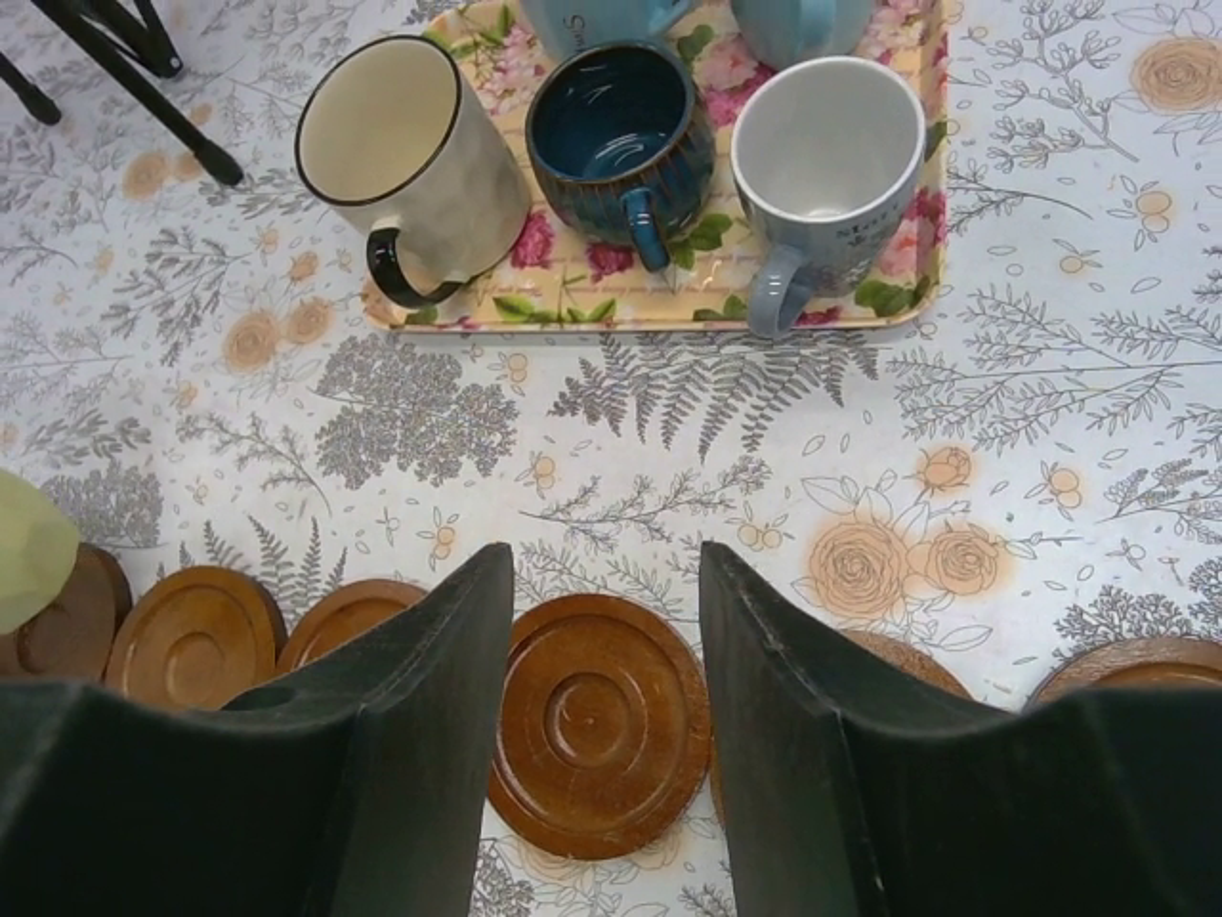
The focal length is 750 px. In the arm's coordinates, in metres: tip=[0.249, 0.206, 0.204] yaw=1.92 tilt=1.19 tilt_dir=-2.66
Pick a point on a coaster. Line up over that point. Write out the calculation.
Coaster: at (600, 759)
Where the gripper would land: (745, 636)
Gap right in the picture ≈ -0.064 m
Gap up in the picture ≈ -0.051 m
Picture right, in the arm's axes = (cos(yaw), sin(yaw)) = (cos(1.92), sin(1.92)) = (-0.342, 0.940)
Picture up, in the arm's axes = (-sin(yaw), cos(yaw)) = (-0.940, -0.342)
Move = gap right × picture right + gap up × picture up = -0.064 × (-0.342, 0.940) + (-0.051) × (-0.940, -0.342) = (0.070, -0.043) m
Goal = tip + move = (0.249, 0.206) + (0.070, -0.043) = (0.319, 0.163) m
Length of the move = √(0.070² + (-0.043)²) = 0.082 m
Lined up before moving (within 0.02 m)? 0.082 ≥ 0.02, so no
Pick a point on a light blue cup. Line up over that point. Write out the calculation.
Light blue cup: at (799, 33)
Where the gripper would land: (745, 636)
Gap right in the picture ≈ 0.045 m
Gap up in the picture ≈ 0.256 m
Picture right, in the arm's axes = (cos(yaw), sin(yaw)) = (cos(1.92), sin(1.92)) = (-0.342, 0.940)
Picture up, in the arm's axes = (-sin(yaw), cos(yaw)) = (-0.940, -0.342)
Move = gap right × picture right + gap up × picture up = 0.045 × (-0.342, 0.940) + 0.256 × (-0.940, -0.342) = (-0.256, -0.045) m
Goal = tip + move = (0.249, 0.206) + (-0.256, -0.045) = (-0.007, 0.161) m
Length of the move = √((-0.256)² + (-0.045)²) = 0.260 m
Lined up before moving (within 0.02 m)? 0.260 ≥ 0.02, so no
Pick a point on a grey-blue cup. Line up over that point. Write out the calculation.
Grey-blue cup: at (829, 142)
Where the gripper would land: (745, 636)
Gap right in the picture ≈ 0.052 m
Gap up in the picture ≈ 0.182 m
Picture right, in the arm's axes = (cos(yaw), sin(yaw)) = (cos(1.92), sin(1.92)) = (-0.342, 0.940)
Picture up, in the arm's axes = (-sin(yaw), cos(yaw)) = (-0.940, -0.342)
Move = gap right × picture right + gap up × picture up = 0.052 × (-0.342, 0.940) + 0.182 × (-0.940, -0.342) = (-0.189, -0.013) m
Goal = tip + move = (0.249, 0.206) + (-0.189, -0.013) = (0.060, 0.193) m
Length of the move = √((-0.189)² + (-0.013)²) = 0.189 m
Lined up before moving (within 0.02 m)? 0.189 ≥ 0.02, so no
